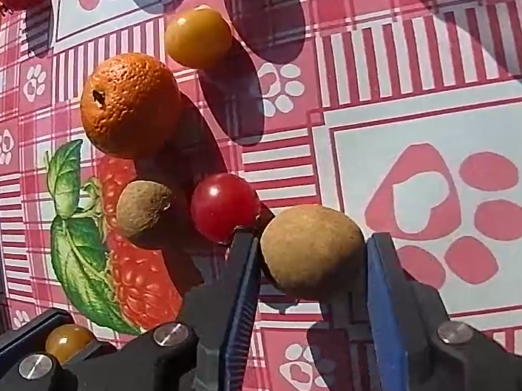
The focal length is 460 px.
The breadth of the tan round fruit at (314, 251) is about 27 millimeters.
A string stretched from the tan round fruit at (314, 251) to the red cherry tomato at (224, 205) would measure 33 millimeters.
